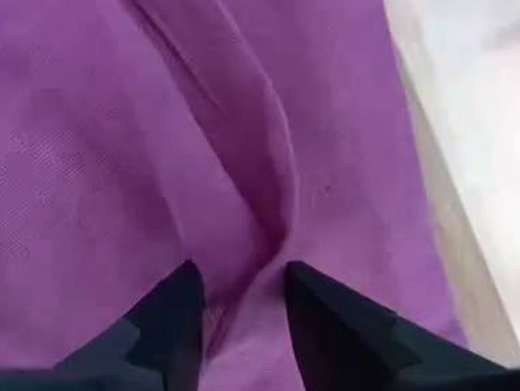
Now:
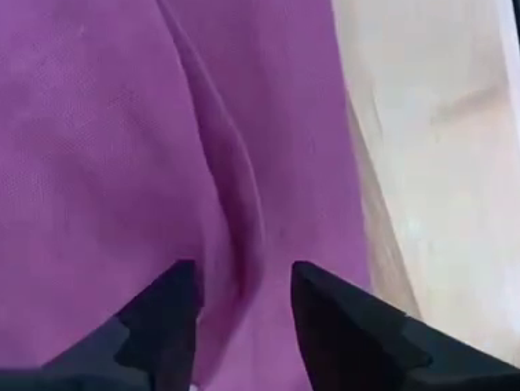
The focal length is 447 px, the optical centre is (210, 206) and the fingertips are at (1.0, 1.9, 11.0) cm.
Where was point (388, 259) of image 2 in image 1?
[448, 213]
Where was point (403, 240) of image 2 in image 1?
[465, 191]
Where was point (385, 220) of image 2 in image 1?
[444, 173]
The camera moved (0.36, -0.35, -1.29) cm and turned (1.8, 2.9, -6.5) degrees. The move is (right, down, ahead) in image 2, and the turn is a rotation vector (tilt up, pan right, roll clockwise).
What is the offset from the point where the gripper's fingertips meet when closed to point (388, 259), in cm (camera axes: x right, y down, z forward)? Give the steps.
Same point in image 1: (448, 213)
Lens distortion: small
With the camera's turn undone = (448, 213) rotated by (-1.8, -2.9, 6.5) degrees = (417, 252)
Parallax in x = 417 - 388 = 29 px
Pixels from centre = 417 - 210 = 207 px
Depth = (focal length * move right - pixels from centre * move ahead) / parallax = (447 * 0.36 - 207 * (-1.29)) / 29 = (160.92 - (-267.03)) / 29 = 427.95 / 29 = 14.8 cm
Right of the camera = (x - centre x) * depth / focal length = (388 - 210) * 14.8 / 447 = 5.9 cm
Down from the camera = (y - centre y) * depth / focal length = (259 - 206) * 14.8 / 447 = 1.8 cm
From the fingertips = (right, down, depth) - fingertips = (5.9, 1.8, 14.8) - (1.0, 1.9, 11.0) = (4.9, -0.1, 3.8) cm
Would the fingertips close on that exact spot? no
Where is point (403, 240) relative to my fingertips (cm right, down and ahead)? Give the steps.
Same point in image 1: (465, 191)
Lens distortion: small
With the camera's turn undone = (465, 191) rotated by (-1.8, -2.9, 6.5) degrees = (435, 232)
Parallax in x = 435 - 403 = 32 px
Pixels from centre = 435 - 210 = 225 px
Depth = (focal length * move right - pixels from centre * move ahead) / parallax = (447 * 0.36 - 225 * (-1.29)) / 32 = (160.92 - (-290.25)) / 32 = 451.17 / 32 = 14.1 cm
Right of the camera = (x - centre x) * depth / focal length = (403 - 210) * 14.1 / 447 = 6.1 cm
Down from the camera = (y - centre y) * depth / focal length = (240 - 206) * 14.1 / 447 = 1.1 cm
From the fingertips = (right, down, depth) - fingertips = (6.1, 1.1, 14.1) - (1.0, 1.9, 11.0) = (5.1, -0.8, 3.1) cm
Would the fingertips close on that exact spot? no
